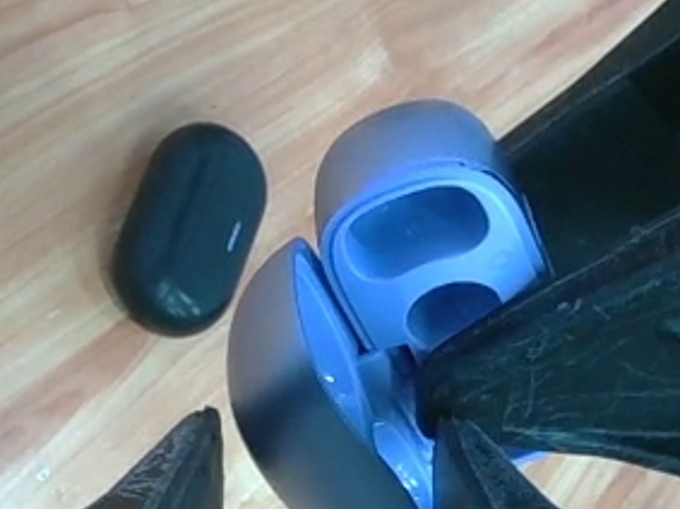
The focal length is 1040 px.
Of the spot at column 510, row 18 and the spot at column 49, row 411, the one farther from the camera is the spot at column 510, row 18.
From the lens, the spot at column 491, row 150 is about 14.0 cm away.
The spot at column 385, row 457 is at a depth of 13.7 cm.
